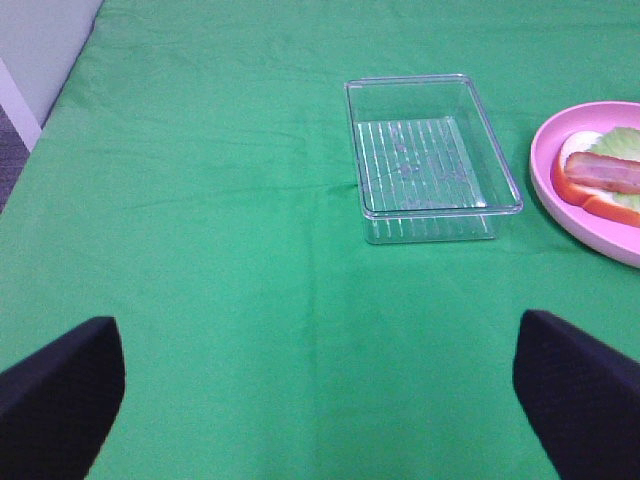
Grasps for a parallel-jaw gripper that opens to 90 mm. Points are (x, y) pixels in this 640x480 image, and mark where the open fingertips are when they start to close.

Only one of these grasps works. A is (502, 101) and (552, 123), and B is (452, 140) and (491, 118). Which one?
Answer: B

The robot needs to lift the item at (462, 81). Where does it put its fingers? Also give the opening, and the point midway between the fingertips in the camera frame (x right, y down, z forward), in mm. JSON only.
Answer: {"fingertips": [[463, 165], [509, 163]], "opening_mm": 45, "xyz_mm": [163, -52, 478]}

